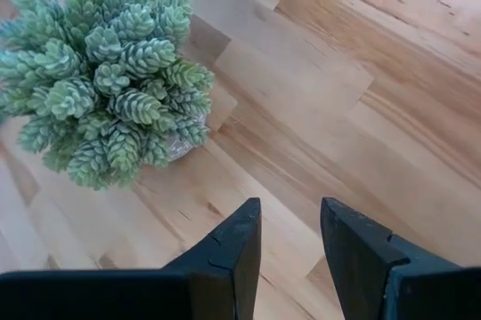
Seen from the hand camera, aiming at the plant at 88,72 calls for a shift up.
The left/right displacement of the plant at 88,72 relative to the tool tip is 120 mm to the left.
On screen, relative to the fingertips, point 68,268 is lower.
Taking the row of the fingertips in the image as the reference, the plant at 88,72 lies above it.
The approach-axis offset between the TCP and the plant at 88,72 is 87 mm.
